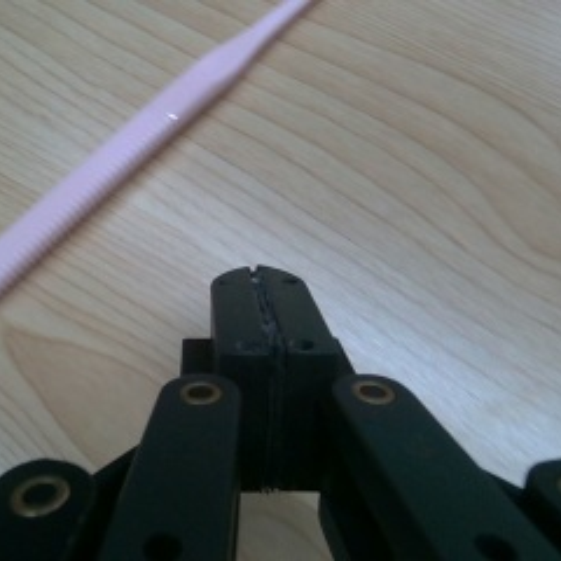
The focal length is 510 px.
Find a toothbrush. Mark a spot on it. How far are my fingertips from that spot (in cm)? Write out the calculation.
Where the fingertips would meet: at (249, 309), depth ≈ 11.2 cm
Toothbrush: at (1, 262), depth ≈ 13.9 cm
Forward = object depth − fingertip depth = 13.9 − 11.2 = 2.7 cm
Right of the fingertips ≈ -6.6 cm
Down from the fingertips ≈ -1.1 cm
Total distance = √(forward² + right² + down²) = √(2.7² + (-6.6)² + (-1.1)²) = 7.2 cm
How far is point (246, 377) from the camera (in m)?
0.08
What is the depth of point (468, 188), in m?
0.14
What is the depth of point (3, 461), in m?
0.13
